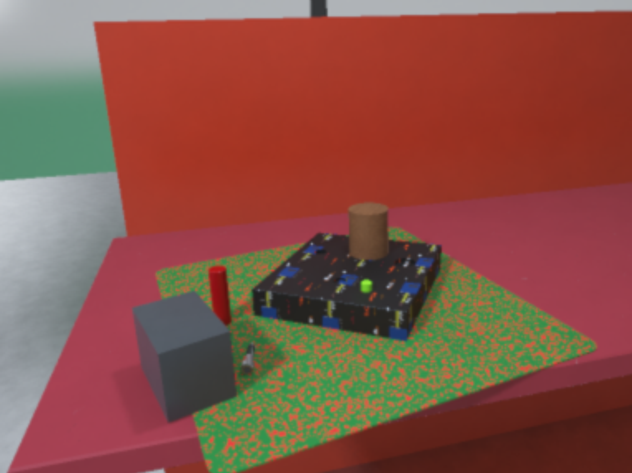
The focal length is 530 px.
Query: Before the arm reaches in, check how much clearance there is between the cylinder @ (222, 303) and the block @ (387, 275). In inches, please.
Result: about 1.0 inches
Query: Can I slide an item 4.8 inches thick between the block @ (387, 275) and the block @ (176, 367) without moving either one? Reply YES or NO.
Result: NO
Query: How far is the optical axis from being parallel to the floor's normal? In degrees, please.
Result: about 70°
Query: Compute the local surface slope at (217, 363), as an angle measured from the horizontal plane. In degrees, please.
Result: about 90°
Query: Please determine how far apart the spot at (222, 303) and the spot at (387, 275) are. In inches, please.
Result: about 7.6 inches
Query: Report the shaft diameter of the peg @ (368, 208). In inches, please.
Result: about 2.0 inches
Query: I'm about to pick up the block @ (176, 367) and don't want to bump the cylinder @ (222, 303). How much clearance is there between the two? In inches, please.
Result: about 1.7 inches
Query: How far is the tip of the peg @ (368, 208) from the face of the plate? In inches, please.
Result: about 2.4 inches
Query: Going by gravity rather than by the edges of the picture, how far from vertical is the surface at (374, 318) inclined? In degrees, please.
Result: about 0°
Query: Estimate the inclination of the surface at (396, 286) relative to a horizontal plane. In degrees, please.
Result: about 0°
